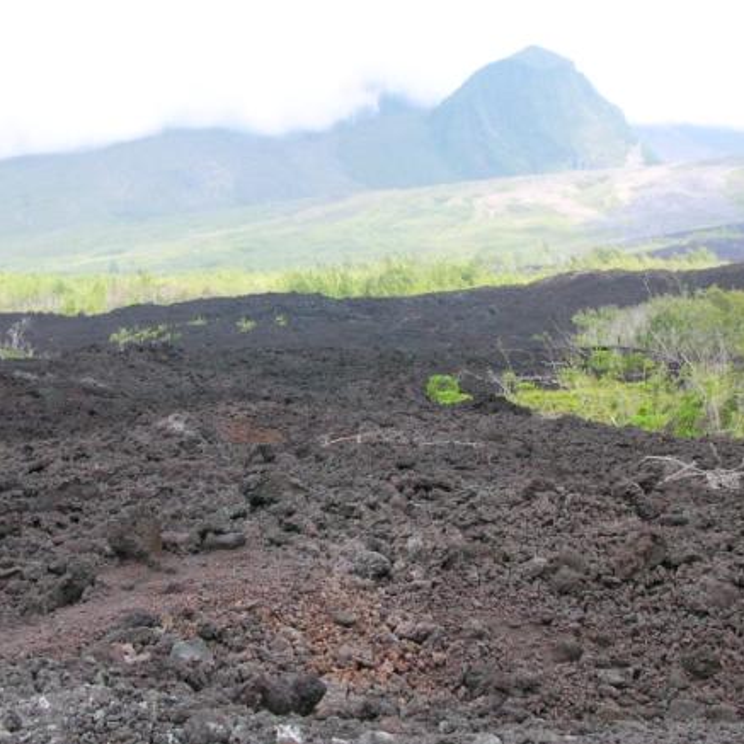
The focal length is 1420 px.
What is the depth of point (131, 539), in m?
7.910
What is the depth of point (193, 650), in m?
6.324
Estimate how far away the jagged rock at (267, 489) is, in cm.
895.3
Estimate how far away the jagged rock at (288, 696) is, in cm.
589.5
